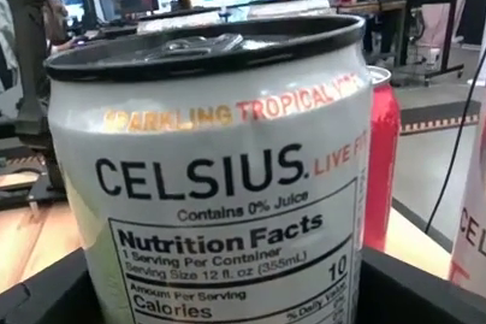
Prompt: What's the planar correction from the current tool axis to the can at 209,118?
A) left by 1 cm / up by 5 cm B) left by 1 cm / down by 5 cm
Response: A

Prompt: What's the z-distance of the can at 209,118 from the camera?
A) 25 cm B) 5 cm C) 54 cm D) 12 cm
Response: B

